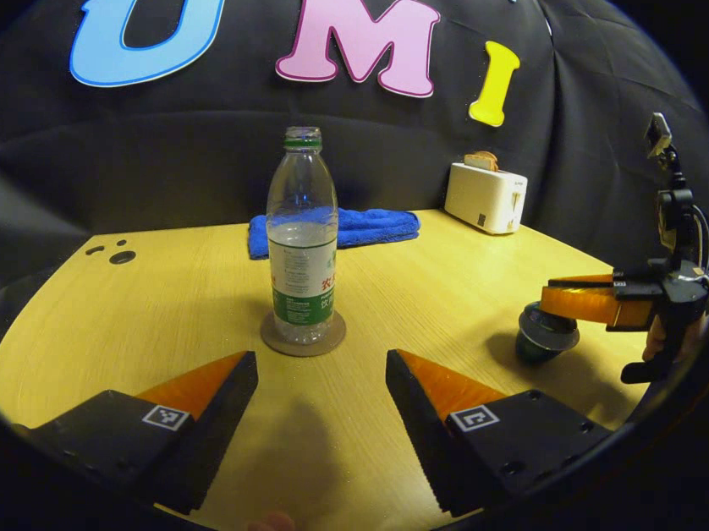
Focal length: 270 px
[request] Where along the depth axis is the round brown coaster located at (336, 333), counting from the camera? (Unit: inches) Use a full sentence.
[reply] In this image, the depth of the round brown coaster located at (336, 333) is roughly 10.3in.
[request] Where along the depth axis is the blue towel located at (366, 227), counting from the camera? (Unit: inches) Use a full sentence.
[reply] In this image, the depth of the blue towel located at (366, 227) is roughly 20.2in.
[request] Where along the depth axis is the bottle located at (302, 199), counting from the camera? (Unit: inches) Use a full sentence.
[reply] In this image, the depth of the bottle located at (302, 199) is roughly 7.7in.
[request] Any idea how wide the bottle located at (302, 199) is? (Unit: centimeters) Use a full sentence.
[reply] The bottle located at (302, 199) is roughly 5.5cm across.
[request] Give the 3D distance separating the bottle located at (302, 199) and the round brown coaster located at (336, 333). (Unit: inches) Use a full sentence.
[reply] The 3D distance between the bottle located at (302, 199) and the round brown coaster located at (336, 333) comes to 6.5in.
